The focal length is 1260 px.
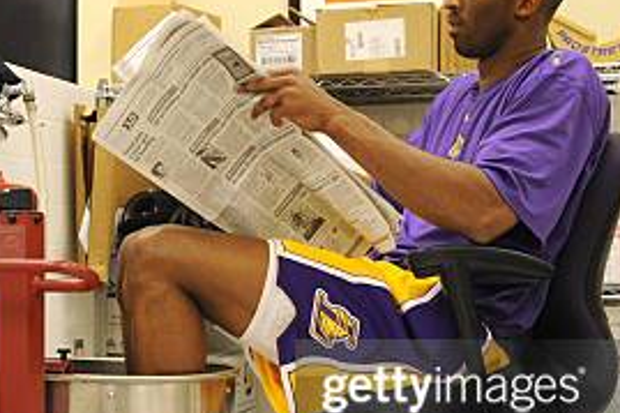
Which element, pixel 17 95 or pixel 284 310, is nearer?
pixel 284 310

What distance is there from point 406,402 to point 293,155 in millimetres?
480

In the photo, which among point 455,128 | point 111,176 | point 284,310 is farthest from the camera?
point 111,176

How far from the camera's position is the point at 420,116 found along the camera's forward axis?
3847mm

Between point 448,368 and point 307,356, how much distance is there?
243mm

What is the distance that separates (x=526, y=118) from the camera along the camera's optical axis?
226 centimetres

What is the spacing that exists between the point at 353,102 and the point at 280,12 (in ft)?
1.25

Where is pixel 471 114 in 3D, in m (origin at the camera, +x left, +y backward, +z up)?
(-0.31, -2.49, 0.18)

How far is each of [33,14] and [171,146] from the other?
1986 mm

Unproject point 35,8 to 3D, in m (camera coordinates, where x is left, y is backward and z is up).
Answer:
(0.87, -3.96, 0.63)

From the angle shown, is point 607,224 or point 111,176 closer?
point 607,224

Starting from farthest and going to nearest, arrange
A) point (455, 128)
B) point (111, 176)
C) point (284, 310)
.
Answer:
point (111, 176), point (455, 128), point (284, 310)

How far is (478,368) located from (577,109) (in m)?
0.49

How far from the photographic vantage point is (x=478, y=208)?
2148 millimetres

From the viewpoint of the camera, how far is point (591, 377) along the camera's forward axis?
221 centimetres

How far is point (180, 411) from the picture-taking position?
2.14 meters

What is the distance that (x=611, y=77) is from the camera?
3353 millimetres

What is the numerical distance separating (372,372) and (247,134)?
1.53ft

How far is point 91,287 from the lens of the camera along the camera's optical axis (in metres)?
2.11

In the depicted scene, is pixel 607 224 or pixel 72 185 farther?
pixel 72 185

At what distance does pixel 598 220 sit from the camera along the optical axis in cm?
224

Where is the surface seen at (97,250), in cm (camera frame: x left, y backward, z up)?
(56, -326, -11)

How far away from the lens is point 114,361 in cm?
247
